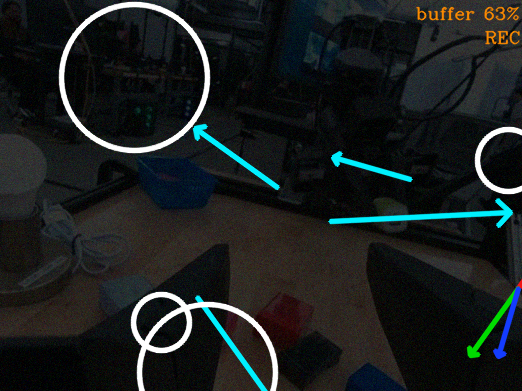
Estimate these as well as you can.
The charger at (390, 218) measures 1.3 in across.
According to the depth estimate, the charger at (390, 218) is 14.9 in from the camera.
